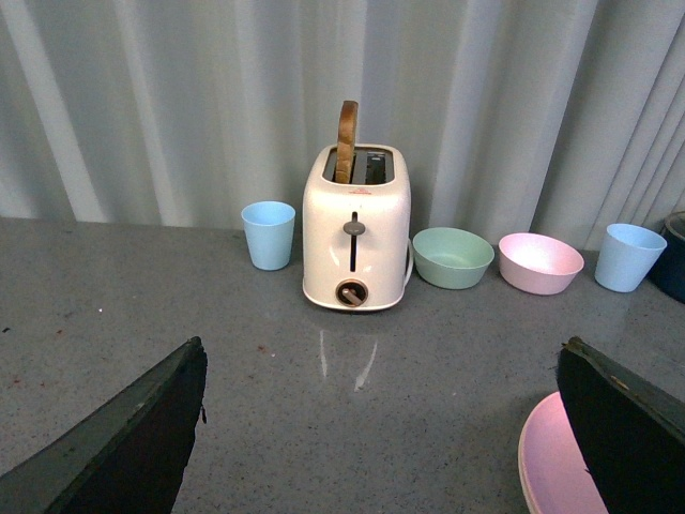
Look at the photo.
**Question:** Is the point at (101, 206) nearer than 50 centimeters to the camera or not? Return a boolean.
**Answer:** false

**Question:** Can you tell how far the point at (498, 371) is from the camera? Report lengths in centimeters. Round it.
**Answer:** about 48 centimeters

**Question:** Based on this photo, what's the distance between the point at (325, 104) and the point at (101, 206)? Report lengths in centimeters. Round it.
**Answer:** about 43 centimeters

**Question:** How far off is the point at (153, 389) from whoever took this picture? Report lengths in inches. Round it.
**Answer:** about 3 inches

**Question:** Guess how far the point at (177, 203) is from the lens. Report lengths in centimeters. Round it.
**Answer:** about 73 centimeters

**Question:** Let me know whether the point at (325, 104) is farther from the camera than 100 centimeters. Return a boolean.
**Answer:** false

